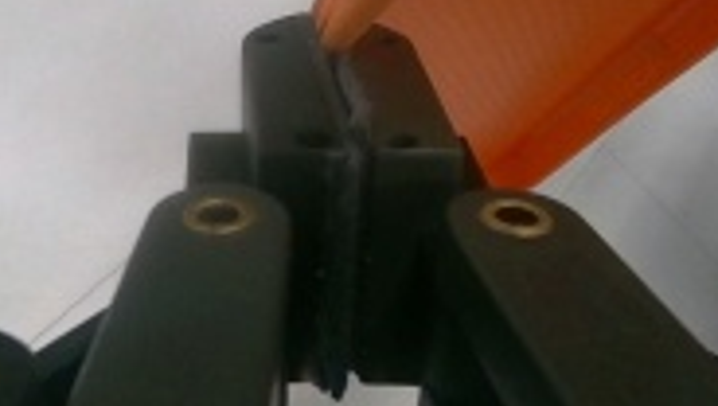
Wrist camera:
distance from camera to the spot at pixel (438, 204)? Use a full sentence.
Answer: The depth of the spot at pixel (438, 204) is 0.090 meters.
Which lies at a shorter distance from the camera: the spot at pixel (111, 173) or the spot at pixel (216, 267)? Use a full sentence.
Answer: In this photo, of the spot at pixel (111, 173) and the spot at pixel (216, 267), the one closer to the camera is the spot at pixel (216, 267).
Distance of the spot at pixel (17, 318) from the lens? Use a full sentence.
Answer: In this image, the depth of the spot at pixel (17, 318) is roughly 0.226 meters.
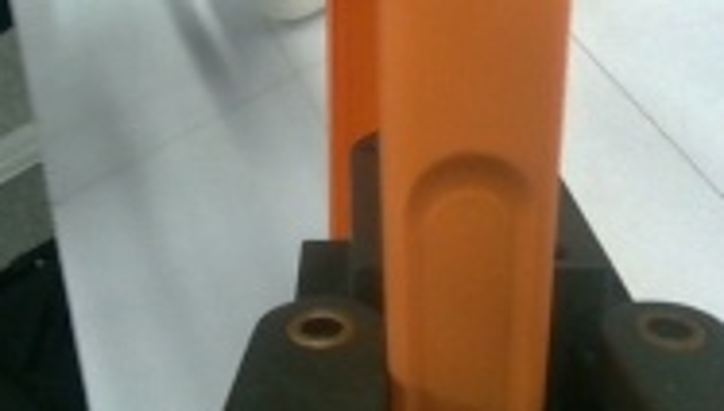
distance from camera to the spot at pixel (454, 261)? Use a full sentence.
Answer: The depth of the spot at pixel (454, 261) is 0.067 meters.
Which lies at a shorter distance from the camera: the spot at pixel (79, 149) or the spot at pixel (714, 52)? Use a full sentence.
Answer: In this photo, of the spot at pixel (79, 149) and the spot at pixel (714, 52), the one closer to the camera is the spot at pixel (714, 52).
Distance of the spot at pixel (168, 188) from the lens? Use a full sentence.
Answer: In this image, the depth of the spot at pixel (168, 188) is roughly 0.312 meters.
